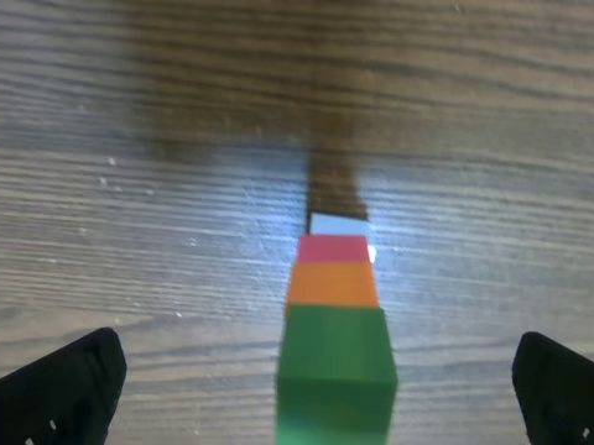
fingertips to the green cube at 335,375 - 1.6 cm.
